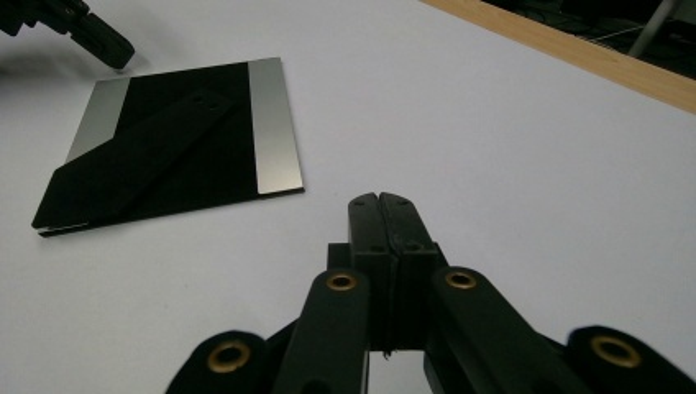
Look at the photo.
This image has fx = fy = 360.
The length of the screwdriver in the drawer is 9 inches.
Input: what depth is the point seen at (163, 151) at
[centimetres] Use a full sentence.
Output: The depth of the point seen at (163, 151) is 25.1 cm.
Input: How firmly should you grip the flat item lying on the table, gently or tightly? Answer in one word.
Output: Gently
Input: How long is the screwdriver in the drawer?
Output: The screwdriver in the drawer is 9 inches long.
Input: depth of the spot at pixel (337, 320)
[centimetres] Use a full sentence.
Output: The spot at pixel (337, 320) sits 6.1 cm from the camera.
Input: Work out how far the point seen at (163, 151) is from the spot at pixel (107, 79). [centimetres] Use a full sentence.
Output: The segment joining the point seen at (163, 151) and the spot at pixel (107, 79) has a length of 12.6 cm.
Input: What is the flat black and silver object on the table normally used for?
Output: It looks like a picture frame, which is used to display a photo.
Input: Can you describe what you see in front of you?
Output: A flat black and silver object, which looks like a picture frame lying face down, rests on a white tabletop. My black gripper is in the foreground with its fingers closed, and part of another black robotic gripper shows at the top left. A wooden edge runs across the top right corner.
